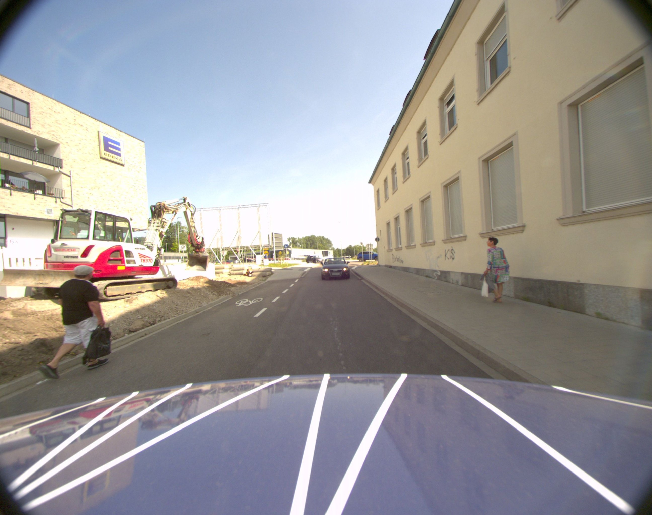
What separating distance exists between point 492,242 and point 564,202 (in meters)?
2.16

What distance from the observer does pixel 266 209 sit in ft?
59.9

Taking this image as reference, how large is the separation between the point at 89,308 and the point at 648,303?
331 inches

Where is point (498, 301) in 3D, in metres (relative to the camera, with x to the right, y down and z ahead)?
(4.19, 1.02, 5.59)

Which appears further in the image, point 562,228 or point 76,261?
point 76,261

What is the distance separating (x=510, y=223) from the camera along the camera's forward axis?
6.20 meters

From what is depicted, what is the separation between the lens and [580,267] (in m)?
4.32

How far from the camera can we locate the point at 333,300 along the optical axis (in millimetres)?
8560

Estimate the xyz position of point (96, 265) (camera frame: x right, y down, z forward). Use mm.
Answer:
(-5961, 138, 5906)

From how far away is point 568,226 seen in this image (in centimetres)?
445

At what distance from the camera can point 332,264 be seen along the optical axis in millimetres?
16481

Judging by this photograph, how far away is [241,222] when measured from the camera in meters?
18.3

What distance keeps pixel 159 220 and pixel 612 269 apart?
482 inches

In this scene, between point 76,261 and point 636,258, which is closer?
point 636,258

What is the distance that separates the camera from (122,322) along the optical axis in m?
5.67

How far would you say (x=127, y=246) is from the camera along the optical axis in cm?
756

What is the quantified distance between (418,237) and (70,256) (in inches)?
514

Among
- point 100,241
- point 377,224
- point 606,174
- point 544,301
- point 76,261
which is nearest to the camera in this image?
point 606,174

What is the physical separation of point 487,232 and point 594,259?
291cm

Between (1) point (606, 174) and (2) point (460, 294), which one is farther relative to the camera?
(2) point (460, 294)

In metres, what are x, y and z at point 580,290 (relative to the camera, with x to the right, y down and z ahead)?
(4.82, 0.58, 4.35)

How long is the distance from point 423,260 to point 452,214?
3.32 m

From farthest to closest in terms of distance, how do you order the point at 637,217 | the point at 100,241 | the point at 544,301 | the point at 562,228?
the point at 100,241 > the point at 544,301 > the point at 562,228 > the point at 637,217
